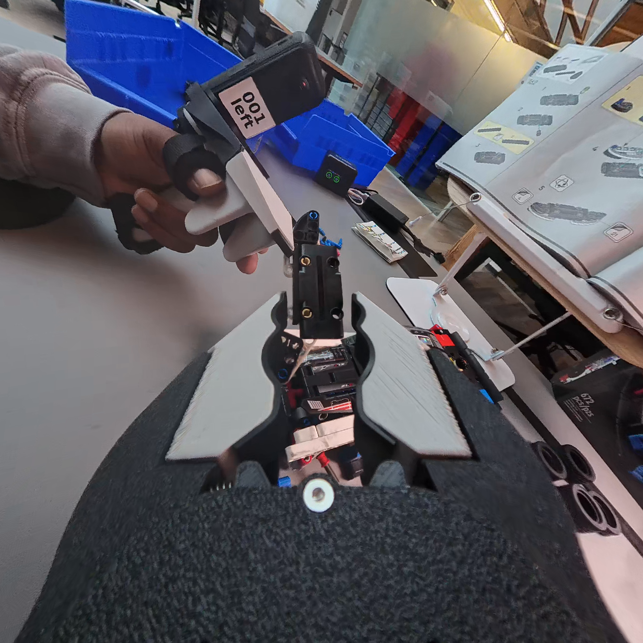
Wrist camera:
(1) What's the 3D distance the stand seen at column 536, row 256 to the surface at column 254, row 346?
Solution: They're about 13.2in apart.
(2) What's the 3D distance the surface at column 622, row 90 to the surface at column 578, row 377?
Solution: They're about 15.6in apart.
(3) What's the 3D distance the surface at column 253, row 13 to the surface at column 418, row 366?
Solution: They're about 150.1in apart.
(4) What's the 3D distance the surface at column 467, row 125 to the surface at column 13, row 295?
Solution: They're about 195.9in apart.
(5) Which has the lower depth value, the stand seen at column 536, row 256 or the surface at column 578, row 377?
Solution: The closer one is the stand seen at column 536, row 256.
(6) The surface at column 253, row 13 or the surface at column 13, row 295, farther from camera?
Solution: The more distant is the surface at column 253, row 13.
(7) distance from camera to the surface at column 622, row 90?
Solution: 11.4in from the camera.
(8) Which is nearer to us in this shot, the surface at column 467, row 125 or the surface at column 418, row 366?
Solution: The surface at column 418, row 366 is in front.
